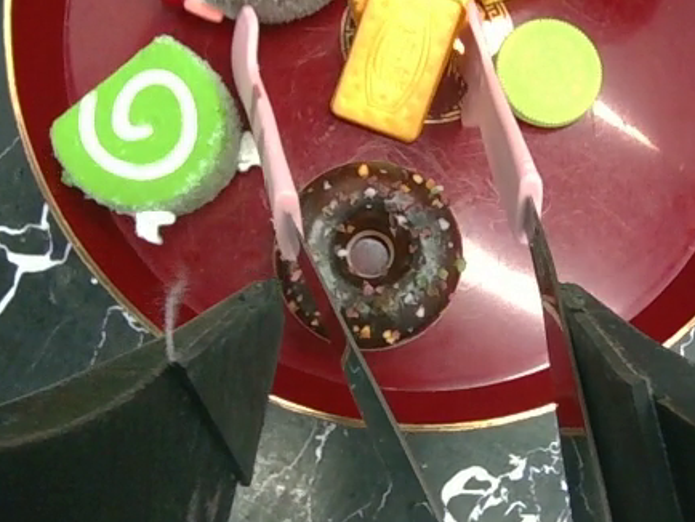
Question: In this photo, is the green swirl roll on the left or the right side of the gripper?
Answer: Left

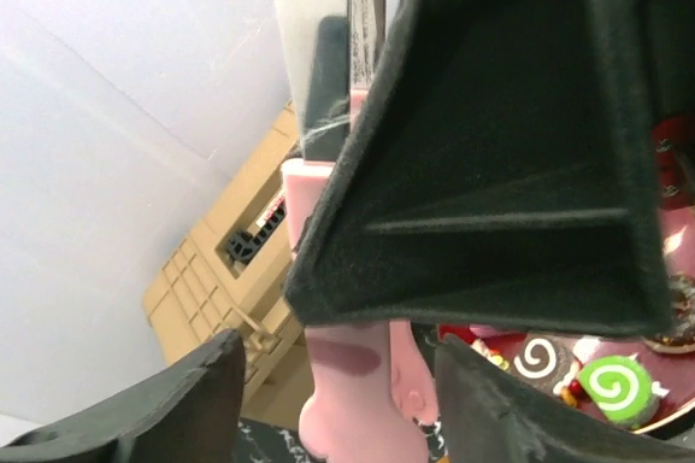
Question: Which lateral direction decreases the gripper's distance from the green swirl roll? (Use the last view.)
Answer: Right

